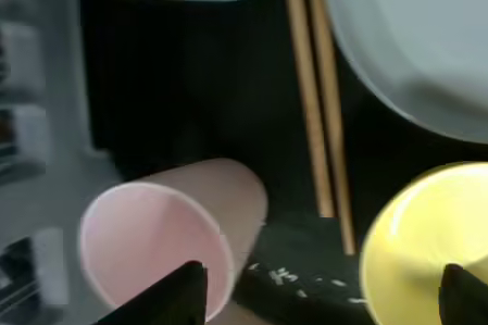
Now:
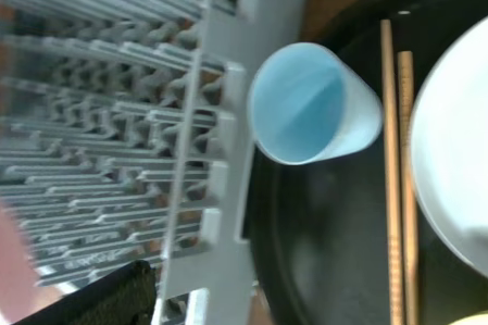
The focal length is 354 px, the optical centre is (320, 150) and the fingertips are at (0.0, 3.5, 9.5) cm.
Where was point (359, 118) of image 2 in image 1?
out of view
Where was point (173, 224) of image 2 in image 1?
out of view
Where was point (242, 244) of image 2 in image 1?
[99, 157]
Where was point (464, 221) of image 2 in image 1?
[396, 70]
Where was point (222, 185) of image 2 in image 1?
[34, 66]
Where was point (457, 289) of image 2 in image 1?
[392, 153]
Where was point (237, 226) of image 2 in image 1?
[83, 134]
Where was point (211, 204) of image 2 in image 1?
[24, 101]
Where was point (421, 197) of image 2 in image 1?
[343, 42]
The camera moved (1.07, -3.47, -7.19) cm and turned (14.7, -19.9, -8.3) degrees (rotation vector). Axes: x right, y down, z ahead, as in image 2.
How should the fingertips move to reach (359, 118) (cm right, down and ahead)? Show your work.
Same point in image 1: out of view, so can't triangulate
Estimated depth ≈ 24.7 cm
Right of the camera = (x − centre x) × depth ÷ focal length = (359 − 320) × 24.7 ÷ 354 = 2.7 cm
Down from the camera = (y − centre y) × depth ÷ focal length = (118 − 150) × 24.7 ÷ 354 = -2.2 cm
Offset = (right, down, depth) − fingertips = (2.7, -2.2, 24.7) − (0.0, 3.5, 9.5) = (2.7, -5.7, 15.2) cm
Is that point where the fingertips would close? no
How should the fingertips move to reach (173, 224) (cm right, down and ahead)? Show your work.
Same point in image 1: out of view, so can't triangulate
Estimated depth ≈ 26.7 cm
Right of the camera = (x − centre x) × depth ÷ focal length = (173 − 320) × 26.7 ÷ 354 = -11.1 cm
Down from the camera = (y − centre y) × depth ÷ focal length = (224 − 150) × 26.7 ÷ 354 = 5.6 cm
Offset = (right, down, depth) − fingertips = (-11.1, 5.6, 26.7) − (0.0, 3.5, 9.5) = (-11.1, 2.1, 17.2) cm
Is that point where the fingertips would close? no
